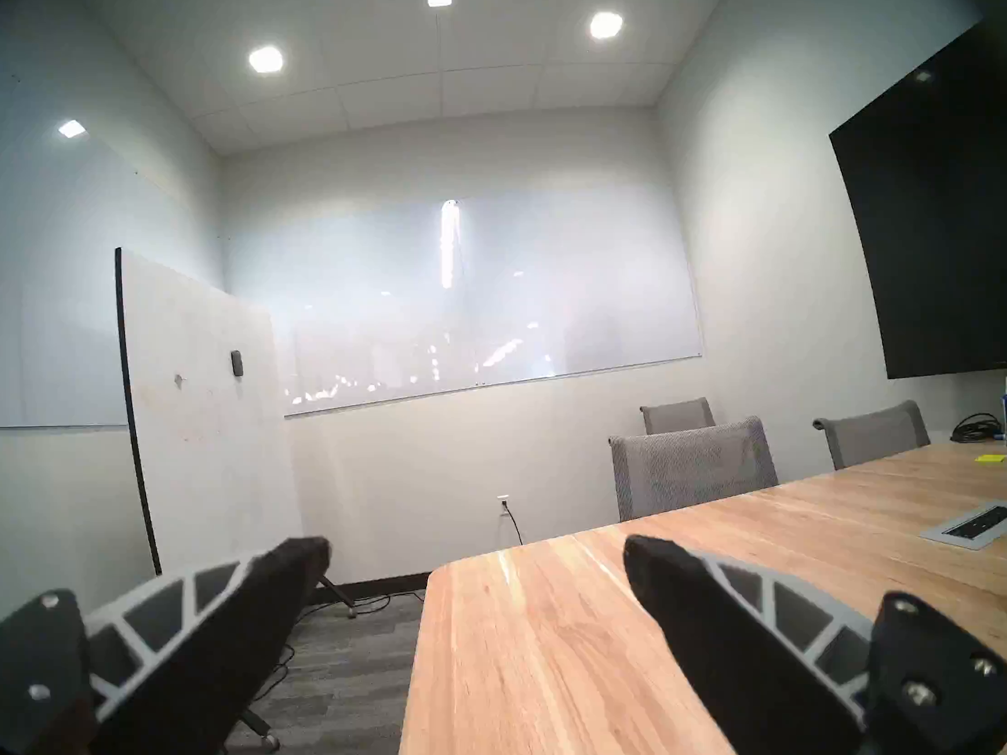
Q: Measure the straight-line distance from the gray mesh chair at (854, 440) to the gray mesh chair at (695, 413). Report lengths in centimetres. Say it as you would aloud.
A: one hundred fifty-seven centimetres
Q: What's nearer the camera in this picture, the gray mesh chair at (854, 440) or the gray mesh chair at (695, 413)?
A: the gray mesh chair at (854, 440)
